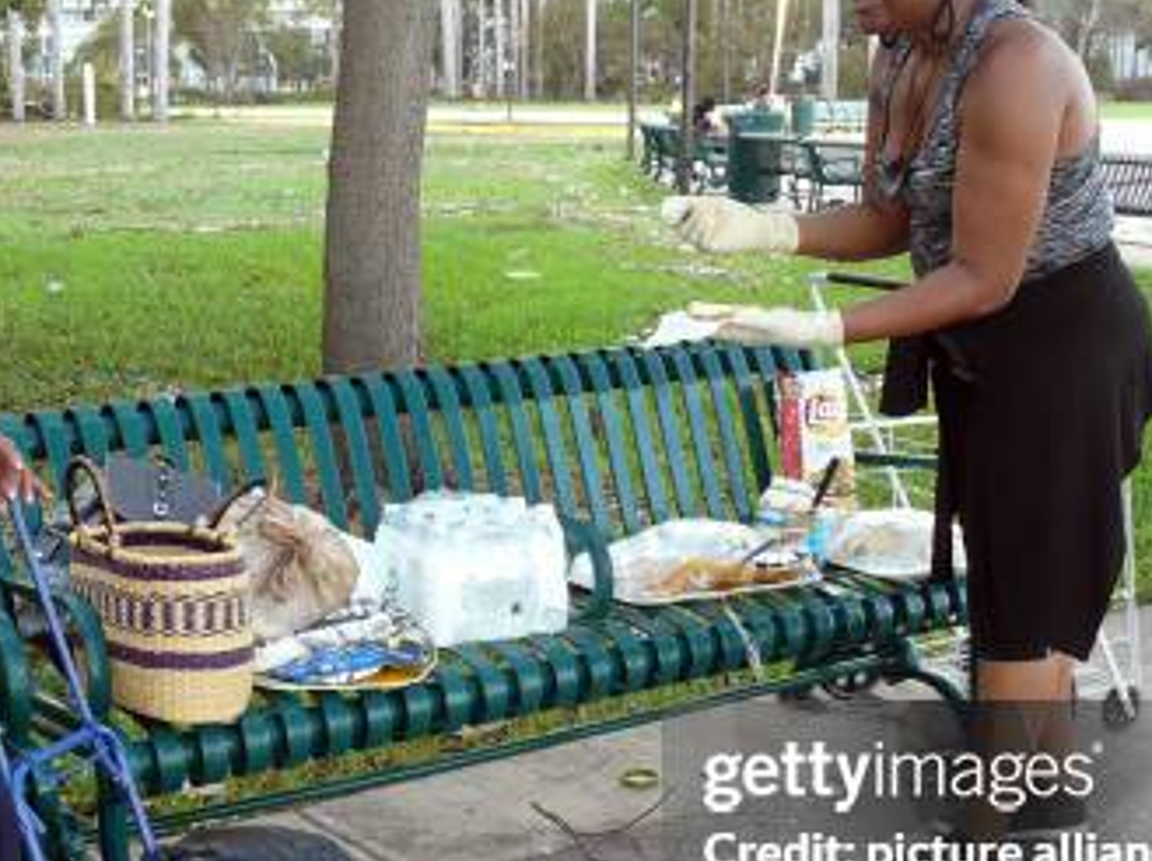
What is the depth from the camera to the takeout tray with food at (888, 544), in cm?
446.5
